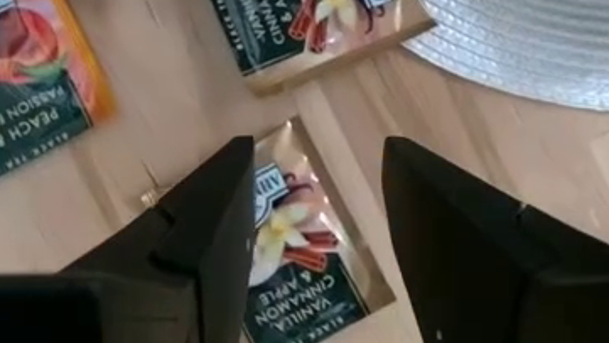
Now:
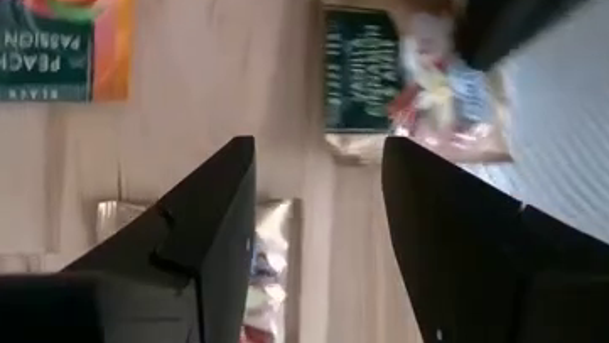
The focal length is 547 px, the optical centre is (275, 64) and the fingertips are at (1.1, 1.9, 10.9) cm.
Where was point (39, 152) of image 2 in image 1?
[79, 181]
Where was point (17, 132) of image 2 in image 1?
[56, 175]
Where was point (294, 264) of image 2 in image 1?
[321, 173]
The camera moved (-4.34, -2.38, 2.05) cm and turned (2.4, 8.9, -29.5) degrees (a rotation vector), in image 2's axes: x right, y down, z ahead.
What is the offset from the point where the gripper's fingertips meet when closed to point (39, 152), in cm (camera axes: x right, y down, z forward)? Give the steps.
Match in image 1: (79, 181)
Lens distortion: small
Without the rotation = (79, 181) rotated by (-2.4, -8.9, 29.5) degrees = (-64, 70)
Disparity in x = -64 - 39 = -103 px
Pixels from centre = -64 - 275 = -339 px
Depth = (focal length * move right - pixels from centre * move ahead) / disparity = (547 * (-4.34) - (-339) * 2.05) / (-103) = (-2373.98 - (-694.95)) / (-103) = -1679.03 / (-103) = 16.3 cm
Right of the camera = (x - centre x) * depth / focal length = (39 - 275) * 16.3 / 547 = -7.0 cm
Down from the camera = (y - centre y) * depth / focal length = (152 - 64) * 16.3 / 547 = 2.6 cm
From the fingertips = (right, down, depth) - fingertips = (-7.0, 2.6, 16.3) - (1.1, 1.9, 10.9) = (-8.1, 0.7, 5.4) cm
Between the fingers? no
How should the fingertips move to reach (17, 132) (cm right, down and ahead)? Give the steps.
Match in image 1: (56, 175)
Lens distortion: small
Without the rotation = (56, 175) rotated by (-2.4, -8.9, 29.5) degrees = (-84, 52)
Disparity in x = -84 - 17 = -101 px
Pixels from centre = -84 - 275 = -359 px
Depth = (focal length * move right - pixels from centre * move ahead) / disparity = (547 * (-4.34) - (-359) * 2.05) / (-101) = (-2373.98 - (-735.95)) / (-101) = -1638.03 / (-101) = 16.2 cm
Right of the camera = (x - centre x) * depth / focal length = (17 - 275) * 16.2 / 547 = -7.6 cm
Down from the camera = (y - centre y) * depth / focal length = (132 - 64) * 16.2 / 547 = 2.0 cm
From the fingertips = (right, down, depth) - fingertips = (-7.6, 2.0, 16.2) - (1.1, 1.9, 10.9) = (-8.7, 0.1, 5.3) cm
Between the fingers? no
